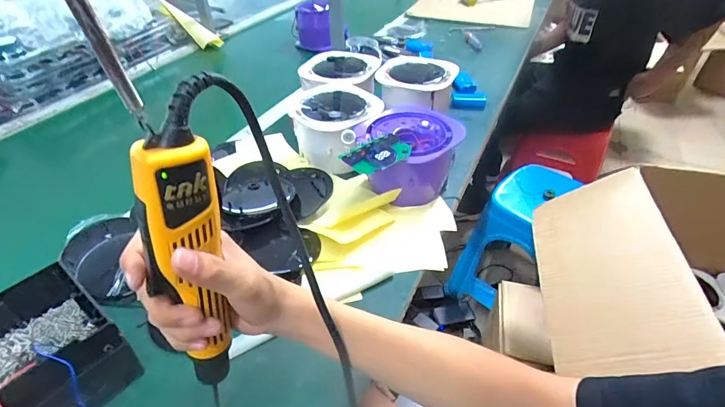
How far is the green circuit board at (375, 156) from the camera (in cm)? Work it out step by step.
Endpoints: (352, 169), (408, 143)
Actual size: about 8.1 cm
Size in pixels = sqrt((408 - 352)^2 + (169 - 143)^2) = 62 px
Focal length: about 390 px
Depth = focal length * actual size / size in pixels = 390 * 8.1 / 62 = 51.0 cm
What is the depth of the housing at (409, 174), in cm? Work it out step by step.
Endpoints: (353, 131), (466, 131)
Actual size: about 17.1 cm
Size in pixels = 466 - 353 = 113 px
Depth = focal length * actual size / size in pixels = 390 * 17.1 / 113 = 59.0 cm
